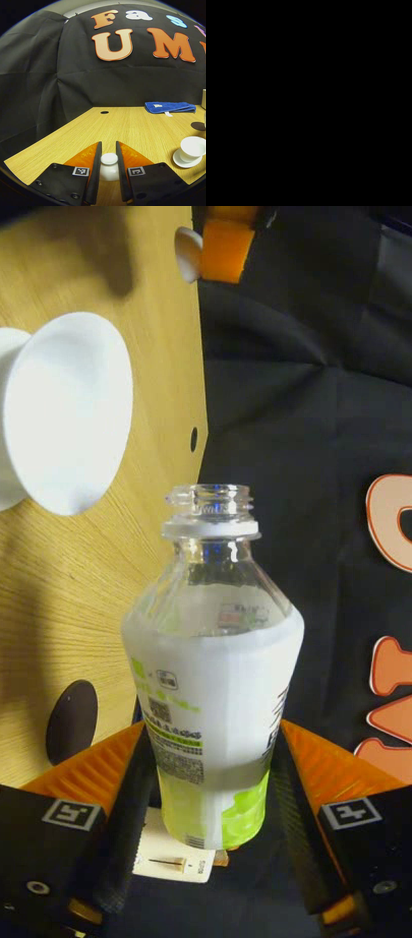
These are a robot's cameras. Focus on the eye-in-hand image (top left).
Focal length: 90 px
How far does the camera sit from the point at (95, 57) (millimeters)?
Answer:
584 millimeters
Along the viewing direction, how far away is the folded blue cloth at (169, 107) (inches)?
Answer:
17.8 inches
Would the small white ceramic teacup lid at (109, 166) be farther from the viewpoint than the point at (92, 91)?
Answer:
no
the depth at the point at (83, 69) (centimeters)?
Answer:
62.7 centimeters
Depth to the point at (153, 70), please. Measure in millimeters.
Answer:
509 millimeters
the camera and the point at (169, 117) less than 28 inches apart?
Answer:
yes
